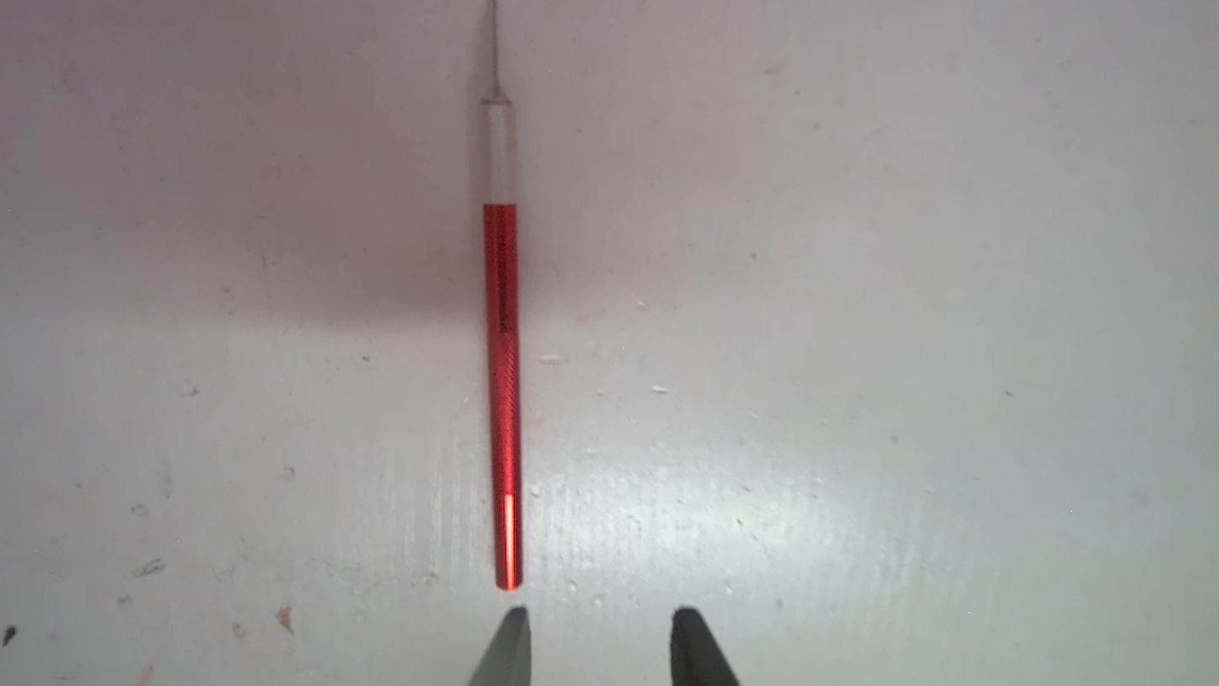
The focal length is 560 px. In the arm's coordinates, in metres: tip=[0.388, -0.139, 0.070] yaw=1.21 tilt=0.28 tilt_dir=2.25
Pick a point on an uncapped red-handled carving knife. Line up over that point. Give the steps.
Uncapped red-handled carving knife: at (502, 389)
Going straight down, the gripper lands at: (570, 481)
Gap right in the image ≈ -0.017 m
Gap up in the image ≈ 0.026 m
Image right, in the arm's axes = (cos(yaw), sin(yaw)) = (cos(1.21), sin(1.21)) = (0.353, 0.936)
Image up, in the arm's axes = (-sin(yaw), cos(yaw)) = (-0.936, 0.353)
Move = gap right × image right + gap up × image up = -0.017 × (0.353, 0.936) + 0.026 × (-0.936, 0.353) = (-0.030, -0.007) m
New position = tip + move = (0.388, -0.139) + (-0.030, -0.007) = (0.358, -0.146) m
Distance to move = √((-0.030)² + (-0.007)²) = 0.031 m
Lined up before moving (within 0.02 m)? 0.031 ≥ 0.02, so no
